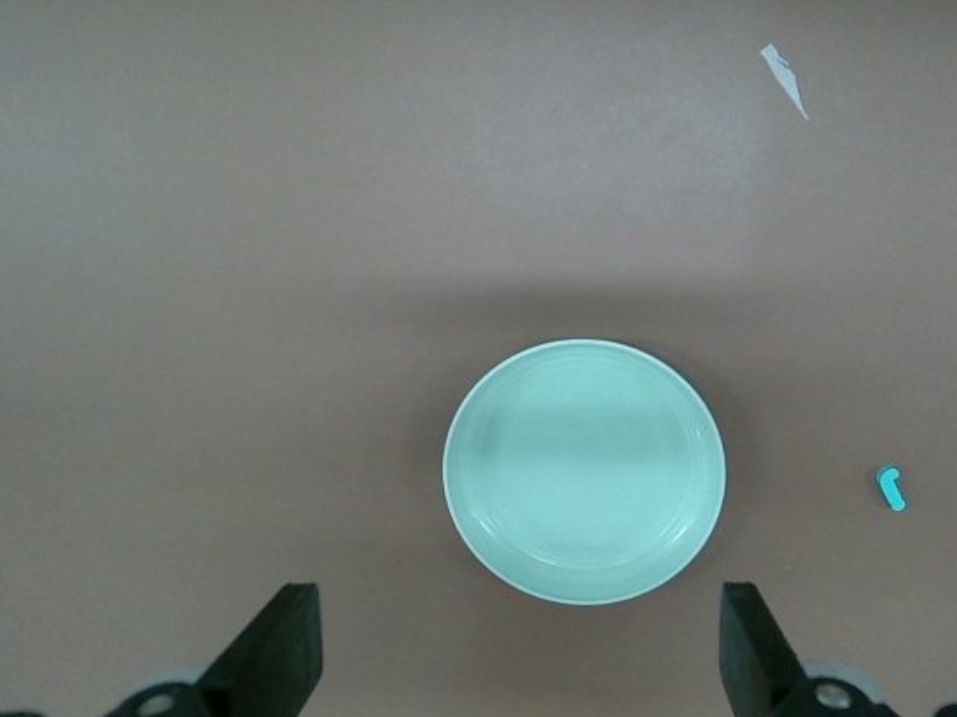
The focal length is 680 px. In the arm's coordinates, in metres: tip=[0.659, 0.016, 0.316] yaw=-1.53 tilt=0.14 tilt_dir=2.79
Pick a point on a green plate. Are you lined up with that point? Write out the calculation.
Green plate: pixel (585, 473)
Going straight down, the gripper lands at: (575, 329)
Gap right in the image ~ 0.005 m
Gap up in the image ~ -0.106 m
Image right, in the arm's axes = (cos(yaw), sin(yaw)) = (cos(-1.53), sin(-1.53)) = (0.041, -0.999)
Image up, in the arm's axes = (-sin(yaw), cos(yaw)) = (0.999, 0.041)
Move = gap right * image right + gap up * image up = 0.005 * (0.041, -0.999) + (-0.106) * (0.999, 0.041) = (-0.106, -0.009) m
New position = tip + move = (0.659, 0.016) + (-0.106, -0.009) = (0.553, 0.007) m
Distance to move = sqrt((-0.106)**2 + (-0.009)**2) = 0.106 m
Lined up (within 0.02 m)? 0.106 >= 0.02, so no
